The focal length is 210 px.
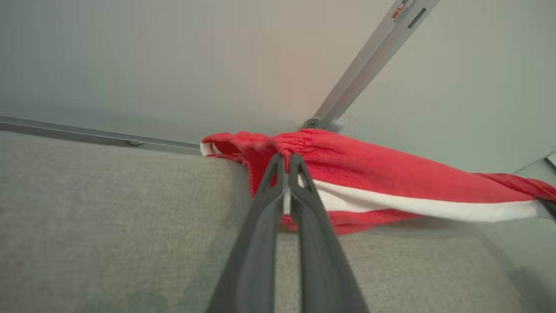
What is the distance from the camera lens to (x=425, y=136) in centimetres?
58.5

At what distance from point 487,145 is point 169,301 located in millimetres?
900

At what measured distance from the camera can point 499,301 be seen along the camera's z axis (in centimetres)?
18.6

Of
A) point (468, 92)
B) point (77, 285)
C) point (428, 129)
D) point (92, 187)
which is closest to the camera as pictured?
point (77, 285)

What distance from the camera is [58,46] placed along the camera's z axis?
30.0 centimetres

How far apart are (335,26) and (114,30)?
0.333 metres

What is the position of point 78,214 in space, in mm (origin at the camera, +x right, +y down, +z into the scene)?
(-97, 31, 98)

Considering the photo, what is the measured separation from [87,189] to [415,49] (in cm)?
49.4

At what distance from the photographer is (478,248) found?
23.2 cm

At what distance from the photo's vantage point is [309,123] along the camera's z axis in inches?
19.44

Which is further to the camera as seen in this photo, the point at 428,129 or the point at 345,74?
the point at 428,129

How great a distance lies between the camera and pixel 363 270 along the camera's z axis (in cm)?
14.7

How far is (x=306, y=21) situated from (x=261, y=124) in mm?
224

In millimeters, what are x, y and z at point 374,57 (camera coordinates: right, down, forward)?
(177, -170, 383)

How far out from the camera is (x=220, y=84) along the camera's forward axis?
0.388m

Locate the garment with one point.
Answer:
(373,167)

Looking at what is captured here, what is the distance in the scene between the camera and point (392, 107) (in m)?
0.490

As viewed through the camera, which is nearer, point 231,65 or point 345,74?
point 231,65
